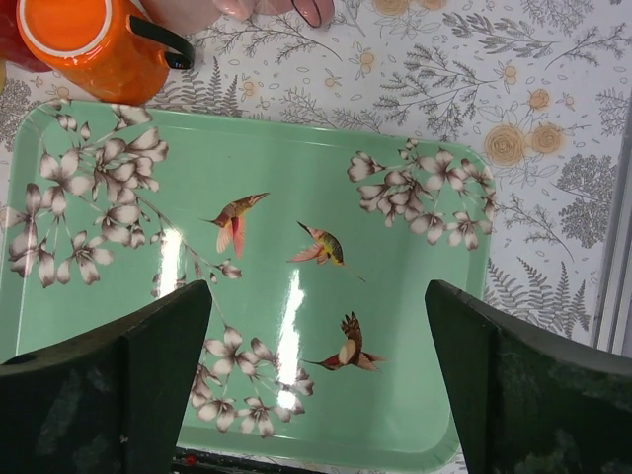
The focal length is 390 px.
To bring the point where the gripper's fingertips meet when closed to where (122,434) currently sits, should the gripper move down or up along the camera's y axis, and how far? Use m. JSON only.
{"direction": "down", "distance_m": 0.024}

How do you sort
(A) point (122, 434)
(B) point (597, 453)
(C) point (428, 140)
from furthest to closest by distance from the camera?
1. (C) point (428, 140)
2. (A) point (122, 434)
3. (B) point (597, 453)

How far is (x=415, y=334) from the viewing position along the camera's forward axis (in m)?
0.367

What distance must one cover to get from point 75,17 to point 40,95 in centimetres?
12.5

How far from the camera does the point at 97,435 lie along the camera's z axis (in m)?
0.076

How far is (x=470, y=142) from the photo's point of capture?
0.370 m

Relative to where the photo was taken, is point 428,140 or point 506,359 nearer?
point 506,359

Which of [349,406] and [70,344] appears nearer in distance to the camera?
[70,344]

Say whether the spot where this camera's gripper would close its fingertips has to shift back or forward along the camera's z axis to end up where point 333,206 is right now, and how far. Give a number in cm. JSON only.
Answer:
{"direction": "forward", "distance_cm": 21.8}

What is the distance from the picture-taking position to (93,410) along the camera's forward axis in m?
0.075

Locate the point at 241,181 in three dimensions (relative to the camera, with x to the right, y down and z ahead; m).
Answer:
(-0.074, -0.057, 0.367)

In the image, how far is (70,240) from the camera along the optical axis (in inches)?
14.54

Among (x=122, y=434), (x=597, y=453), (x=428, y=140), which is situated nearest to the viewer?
(x=597, y=453)

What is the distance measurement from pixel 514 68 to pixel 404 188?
0.159 metres

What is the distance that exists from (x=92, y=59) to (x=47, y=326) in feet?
0.823

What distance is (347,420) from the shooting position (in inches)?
14.51

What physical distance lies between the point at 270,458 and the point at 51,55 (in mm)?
389

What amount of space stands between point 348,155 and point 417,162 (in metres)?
0.066

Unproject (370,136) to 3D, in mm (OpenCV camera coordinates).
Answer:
(48, -99, 367)

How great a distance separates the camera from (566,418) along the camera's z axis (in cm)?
6.5

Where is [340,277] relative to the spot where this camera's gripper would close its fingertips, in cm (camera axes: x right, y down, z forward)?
(2.1, 1.5, 21.8)

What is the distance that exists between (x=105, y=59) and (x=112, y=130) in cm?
8.6

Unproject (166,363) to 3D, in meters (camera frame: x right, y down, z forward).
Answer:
(-0.043, 0.035, 0.108)

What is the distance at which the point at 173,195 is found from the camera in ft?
1.207

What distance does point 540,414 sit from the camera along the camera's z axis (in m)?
0.072

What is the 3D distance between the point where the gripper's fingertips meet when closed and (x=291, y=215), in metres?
0.224
